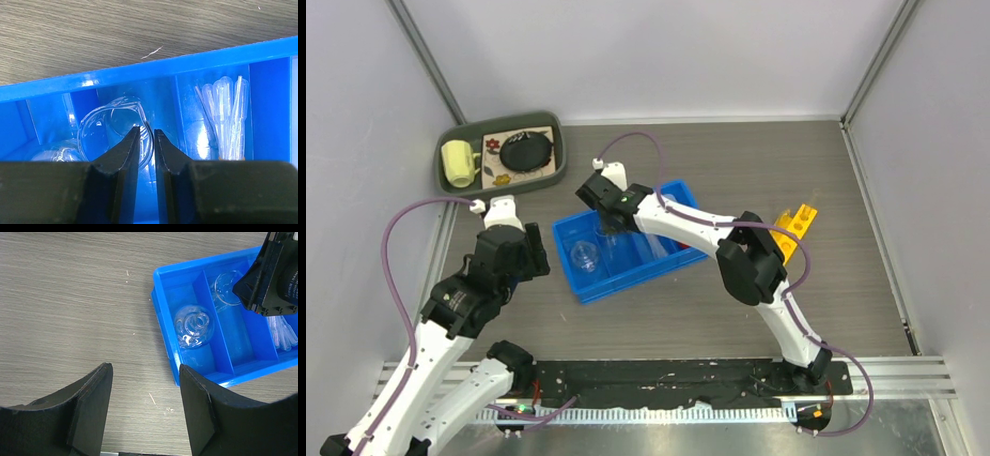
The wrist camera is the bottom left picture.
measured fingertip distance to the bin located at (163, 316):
13.5 centimeters
